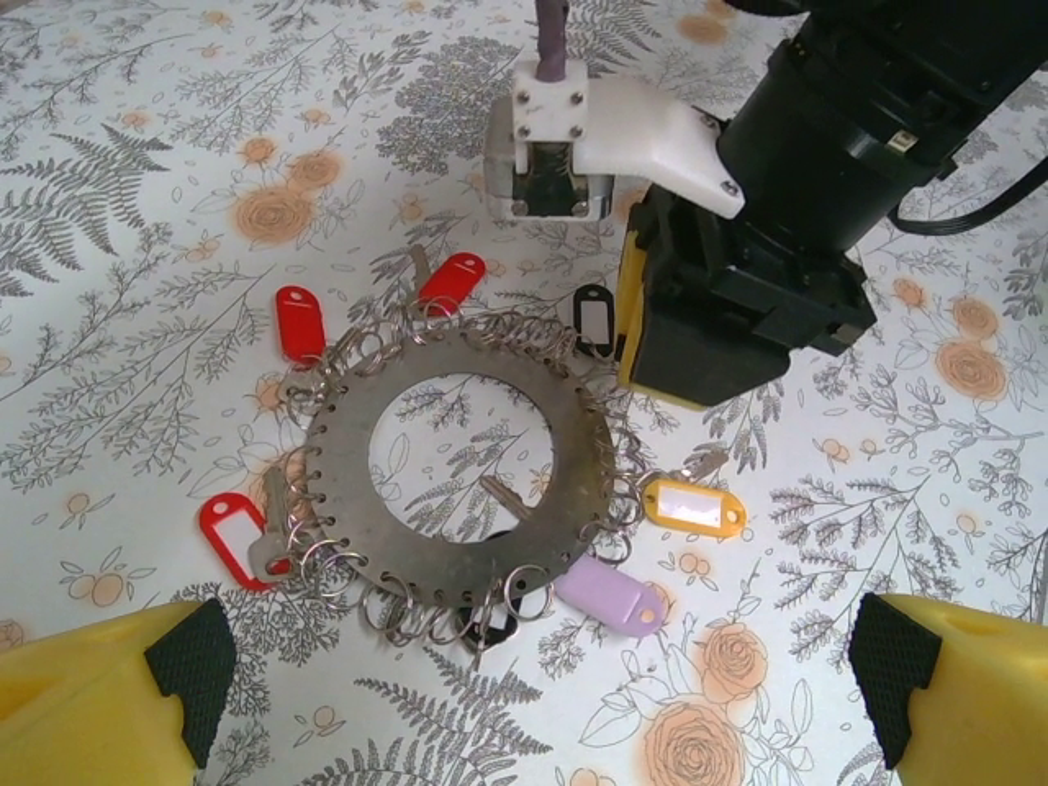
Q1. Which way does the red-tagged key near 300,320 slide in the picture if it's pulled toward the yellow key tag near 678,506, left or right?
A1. right

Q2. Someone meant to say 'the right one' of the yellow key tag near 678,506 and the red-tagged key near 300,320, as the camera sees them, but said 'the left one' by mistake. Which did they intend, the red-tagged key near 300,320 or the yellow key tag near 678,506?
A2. the yellow key tag

